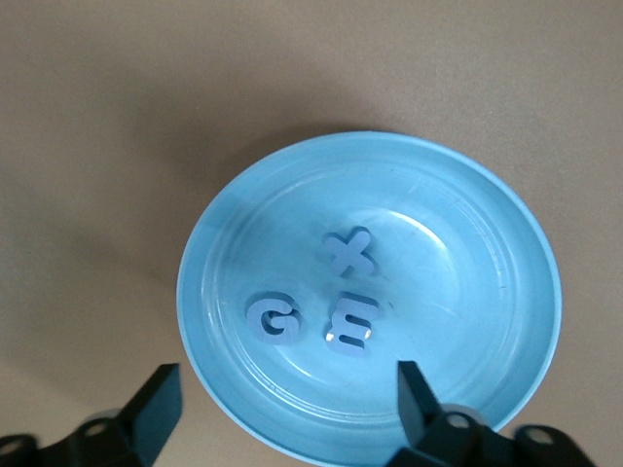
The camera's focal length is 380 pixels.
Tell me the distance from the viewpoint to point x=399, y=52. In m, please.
I'd estimate 0.177 meters.

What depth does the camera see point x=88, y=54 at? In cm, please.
Close to 19.2 centimeters.

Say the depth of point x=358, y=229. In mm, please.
I'd estimate 198 millimeters.

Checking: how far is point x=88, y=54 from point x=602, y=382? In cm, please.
Estimated: 33.5 centimeters.

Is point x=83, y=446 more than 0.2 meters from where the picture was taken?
Nope.

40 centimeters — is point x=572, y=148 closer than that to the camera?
Yep.

